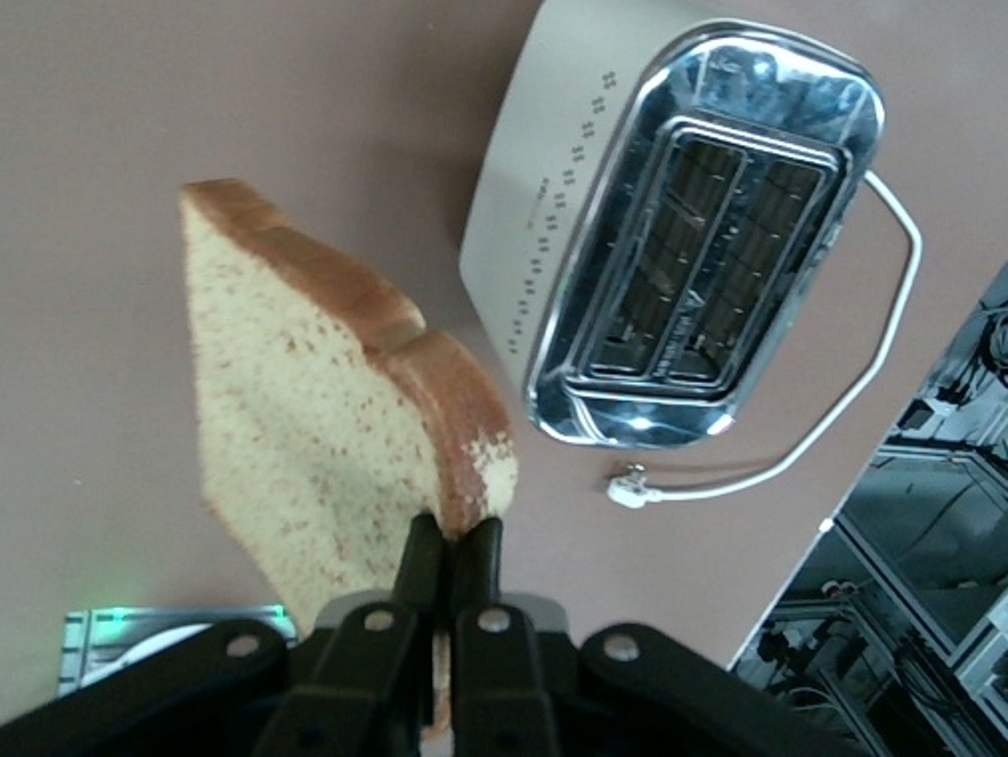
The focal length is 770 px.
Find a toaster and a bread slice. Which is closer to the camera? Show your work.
Toaster: pixel (658, 150), depth ≈ 36.8 cm
Bread slice: pixel (349, 419), depth ≈ 16.3 cm
Compare the depths: 16.3 < 36.8
Answer: bread slice
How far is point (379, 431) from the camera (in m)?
0.156
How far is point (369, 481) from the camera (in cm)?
16.3
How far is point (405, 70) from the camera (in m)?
0.492
